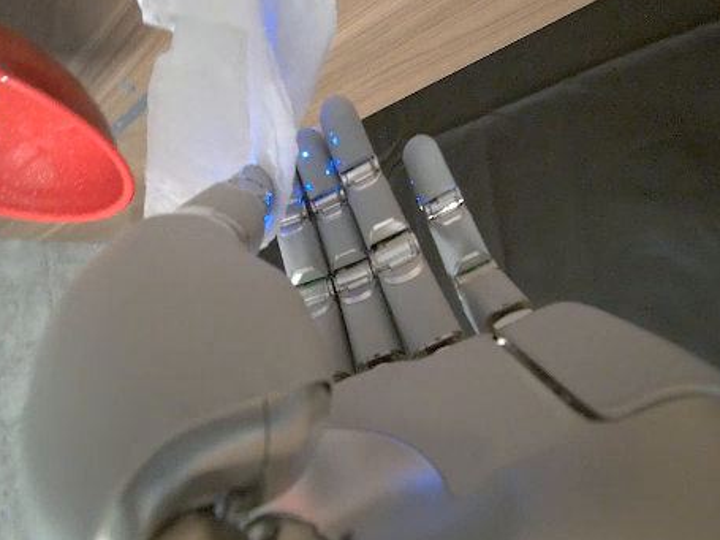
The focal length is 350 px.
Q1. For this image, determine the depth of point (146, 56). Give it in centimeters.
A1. Point (146, 56) sits about 35.0 centimeters away.

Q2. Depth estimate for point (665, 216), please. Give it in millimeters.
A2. Its depth is about 379 millimeters.

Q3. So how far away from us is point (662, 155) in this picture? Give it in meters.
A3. Estimated at 0.382 meters.

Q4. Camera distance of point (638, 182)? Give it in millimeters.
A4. Roughly 391 millimeters.

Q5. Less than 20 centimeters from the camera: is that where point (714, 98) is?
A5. No

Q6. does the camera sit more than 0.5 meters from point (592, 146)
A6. No

